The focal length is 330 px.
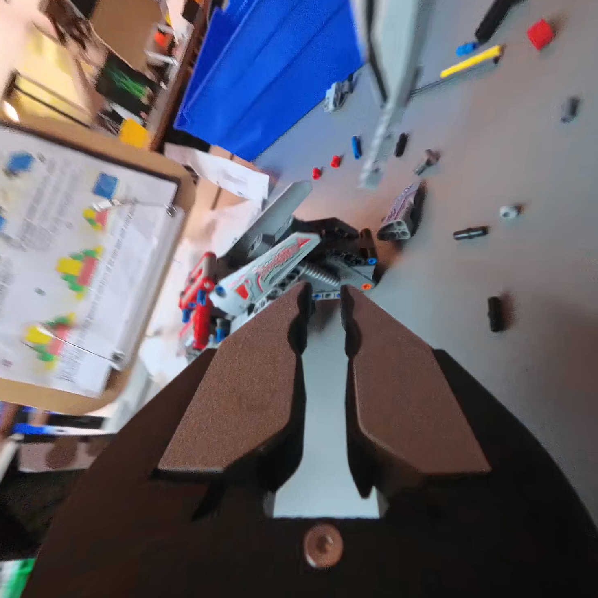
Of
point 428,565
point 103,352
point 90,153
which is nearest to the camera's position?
point 428,565

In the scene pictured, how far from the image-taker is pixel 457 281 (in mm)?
168

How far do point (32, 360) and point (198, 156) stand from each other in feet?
1.126

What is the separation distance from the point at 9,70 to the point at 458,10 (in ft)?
22.834

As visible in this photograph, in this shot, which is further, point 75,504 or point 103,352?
point 103,352

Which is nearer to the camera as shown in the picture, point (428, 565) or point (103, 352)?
point (428, 565)

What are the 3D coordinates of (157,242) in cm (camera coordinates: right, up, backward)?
(-16.8, 6.5, -42.0)

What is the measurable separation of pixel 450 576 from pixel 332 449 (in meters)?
0.164

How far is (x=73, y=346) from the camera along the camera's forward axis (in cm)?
40.7

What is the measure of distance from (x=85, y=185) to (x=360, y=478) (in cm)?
47.0

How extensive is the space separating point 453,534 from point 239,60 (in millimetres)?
400

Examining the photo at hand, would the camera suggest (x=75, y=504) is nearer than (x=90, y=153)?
Yes

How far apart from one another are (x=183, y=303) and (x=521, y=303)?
193 millimetres

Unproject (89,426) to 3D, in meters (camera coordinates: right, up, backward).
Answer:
(-1.092, -0.688, -1.799)

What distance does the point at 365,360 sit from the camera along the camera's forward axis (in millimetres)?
88

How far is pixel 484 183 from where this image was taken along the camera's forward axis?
0.574 ft

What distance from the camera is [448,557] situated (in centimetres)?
4.4

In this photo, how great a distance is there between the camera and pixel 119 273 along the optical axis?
0.426 meters

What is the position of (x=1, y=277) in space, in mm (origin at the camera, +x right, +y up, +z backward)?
(-340, 21, -414)

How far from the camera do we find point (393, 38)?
130mm

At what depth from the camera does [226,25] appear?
1.666 ft

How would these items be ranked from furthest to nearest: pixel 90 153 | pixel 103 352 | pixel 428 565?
pixel 90 153 > pixel 103 352 > pixel 428 565

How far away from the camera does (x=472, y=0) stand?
0.760 ft
